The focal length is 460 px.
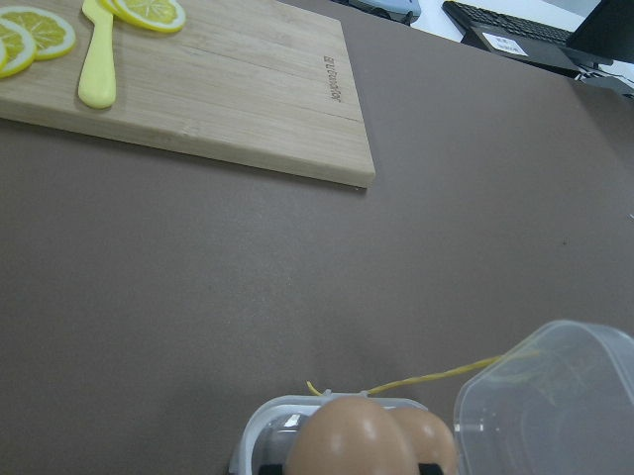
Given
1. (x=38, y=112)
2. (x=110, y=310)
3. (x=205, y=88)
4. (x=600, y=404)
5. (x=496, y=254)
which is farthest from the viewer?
(x=496, y=254)

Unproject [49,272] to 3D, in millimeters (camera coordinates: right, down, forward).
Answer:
(-141, 17, 241)

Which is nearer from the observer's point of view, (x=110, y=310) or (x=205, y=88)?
(x=110, y=310)

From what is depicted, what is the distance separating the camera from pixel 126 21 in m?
0.359

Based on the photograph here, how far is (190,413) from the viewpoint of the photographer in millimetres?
224

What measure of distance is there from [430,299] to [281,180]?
0.138 metres

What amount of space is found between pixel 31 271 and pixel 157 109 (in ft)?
0.456

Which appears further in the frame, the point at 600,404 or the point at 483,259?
the point at 483,259

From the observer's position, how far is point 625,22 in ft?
2.237

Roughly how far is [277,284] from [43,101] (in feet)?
0.612

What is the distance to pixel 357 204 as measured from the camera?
14.01 inches

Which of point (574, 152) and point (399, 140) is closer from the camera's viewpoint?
point (399, 140)

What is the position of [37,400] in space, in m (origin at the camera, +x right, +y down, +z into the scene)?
(-0.125, 0.072, 0.205)

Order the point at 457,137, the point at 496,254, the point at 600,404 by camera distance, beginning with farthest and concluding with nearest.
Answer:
the point at 457,137, the point at 496,254, the point at 600,404

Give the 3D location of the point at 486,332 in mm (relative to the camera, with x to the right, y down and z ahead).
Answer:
(119, 65, 323)

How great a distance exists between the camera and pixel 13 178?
266 millimetres

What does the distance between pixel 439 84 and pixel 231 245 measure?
0.353m

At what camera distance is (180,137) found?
0.314 m

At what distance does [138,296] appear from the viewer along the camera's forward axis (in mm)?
250

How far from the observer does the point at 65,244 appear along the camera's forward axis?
253 mm

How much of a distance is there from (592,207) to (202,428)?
0.448m

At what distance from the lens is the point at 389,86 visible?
482 mm

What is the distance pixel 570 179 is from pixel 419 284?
28.1cm
